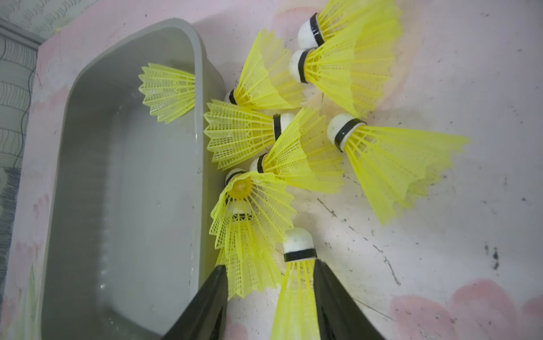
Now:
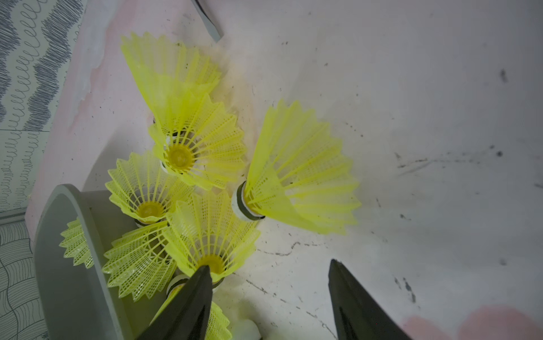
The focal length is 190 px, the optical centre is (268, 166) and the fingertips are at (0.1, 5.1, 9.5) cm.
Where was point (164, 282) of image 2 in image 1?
[236, 163]
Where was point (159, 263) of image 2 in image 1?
[248, 145]
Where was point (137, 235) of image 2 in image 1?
[239, 109]
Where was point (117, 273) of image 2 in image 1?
[216, 127]
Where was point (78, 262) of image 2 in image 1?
[147, 103]
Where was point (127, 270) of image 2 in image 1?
[225, 131]
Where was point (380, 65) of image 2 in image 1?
out of view
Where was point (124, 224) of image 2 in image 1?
[217, 94]
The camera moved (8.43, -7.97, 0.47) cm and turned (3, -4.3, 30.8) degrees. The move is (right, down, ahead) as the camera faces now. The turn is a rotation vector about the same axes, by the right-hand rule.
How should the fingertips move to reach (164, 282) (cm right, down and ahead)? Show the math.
Match in image 1: (236, 163)
Lens distortion: small, but non-square pixels can throw off triangulation
Depth by eye ≈ 17.8 cm
Right of the camera ≈ -9.8 cm
Down from the camera ≈ 10.2 cm
From the fingertips = (right, down, depth) - fingertips = (-9.8, 10.2, 17.8) - (0.1, 5.1, 9.5) = (-9.9, 5.1, 8.3) cm
Would closing now pinch that exact spot? no
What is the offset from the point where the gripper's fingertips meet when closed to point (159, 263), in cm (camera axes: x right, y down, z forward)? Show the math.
Match in image 1: (248, 145)
Lens distortion: small
Without the rotation = (248, 145) rotated by (-3, 4.3, -30.8) degrees = (256, 164)
Shift in y = 164 - 263 = -99 px
Pixels from centre = 164 - 166 = -2 px
Depth = (focal length × move down - pixels from centre × move ahead) / shift = (190 × (-7.97) - (-2) × 0.47) / (-99) = (-1514.3 - (-0.94)) / (-99) = -1513.36 / (-99) = 15.3 cm
Right of the camera ≈ -8.8 cm
Down from the camera ≈ 7.3 cm
From the fingertips = (right, down, depth) - fingertips = (-8.8, 7.3, 15.3) - (0.1, 5.1, 9.5) = (-8.9, 2.2, 5.8) cm
Would closing now pinch that exact spot? no
